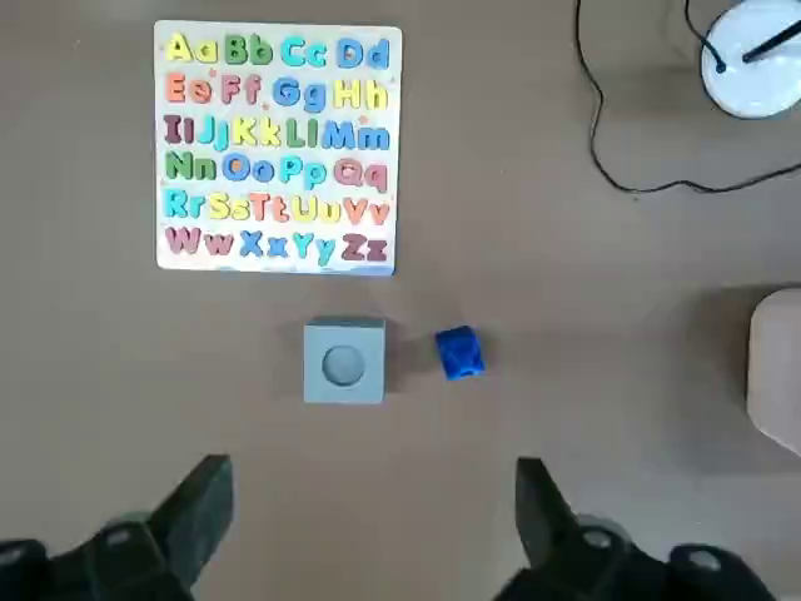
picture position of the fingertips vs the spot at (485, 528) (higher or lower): higher
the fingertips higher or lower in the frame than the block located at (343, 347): lower
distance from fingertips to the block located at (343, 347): 411 millimeters
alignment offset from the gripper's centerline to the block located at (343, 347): 67 millimeters to the left, 47 millimeters down
